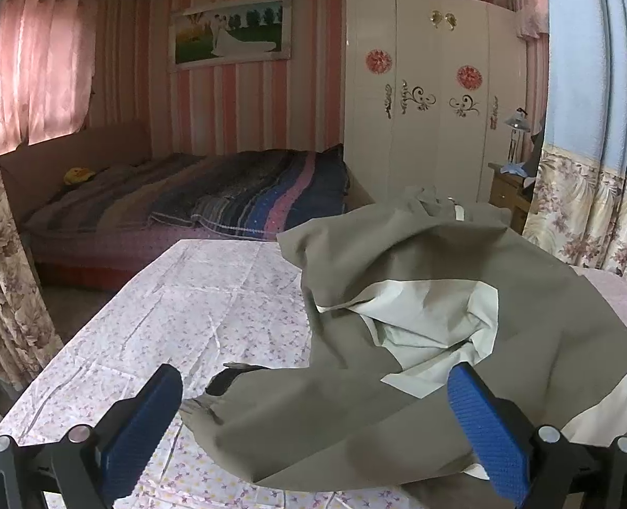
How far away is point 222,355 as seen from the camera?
343mm

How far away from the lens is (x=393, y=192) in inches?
105.82

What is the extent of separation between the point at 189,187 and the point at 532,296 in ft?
6.213

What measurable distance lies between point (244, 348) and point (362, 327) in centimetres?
13.6

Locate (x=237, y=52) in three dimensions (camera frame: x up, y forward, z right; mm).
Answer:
(2104, 2802, -777)

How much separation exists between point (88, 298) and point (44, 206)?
2.760 ft

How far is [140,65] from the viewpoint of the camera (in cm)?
286.3

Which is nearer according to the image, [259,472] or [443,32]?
[259,472]

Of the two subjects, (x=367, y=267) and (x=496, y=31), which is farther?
(x=496, y=31)

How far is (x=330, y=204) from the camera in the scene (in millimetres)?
1535

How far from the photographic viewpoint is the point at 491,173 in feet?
8.178

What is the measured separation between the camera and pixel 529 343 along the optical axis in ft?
0.622

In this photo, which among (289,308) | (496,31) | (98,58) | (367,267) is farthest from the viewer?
(98,58)

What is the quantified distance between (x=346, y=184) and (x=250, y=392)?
1883mm

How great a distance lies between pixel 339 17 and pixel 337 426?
11.252 ft

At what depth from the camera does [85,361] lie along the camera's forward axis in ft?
1.012

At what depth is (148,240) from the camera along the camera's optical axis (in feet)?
4.804

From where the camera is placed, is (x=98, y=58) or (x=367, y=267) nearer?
(x=367, y=267)

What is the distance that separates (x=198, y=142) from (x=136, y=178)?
3.950ft

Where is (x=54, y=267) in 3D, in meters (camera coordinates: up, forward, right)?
(-0.051, 1.623, -1.696)

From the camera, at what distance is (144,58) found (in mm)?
2836

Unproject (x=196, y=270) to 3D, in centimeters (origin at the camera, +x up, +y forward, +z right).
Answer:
(-2.5, 52.1, -19.6)

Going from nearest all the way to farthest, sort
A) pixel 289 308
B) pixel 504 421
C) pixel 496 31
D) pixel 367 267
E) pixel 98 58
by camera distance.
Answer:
pixel 504 421, pixel 367 267, pixel 289 308, pixel 496 31, pixel 98 58
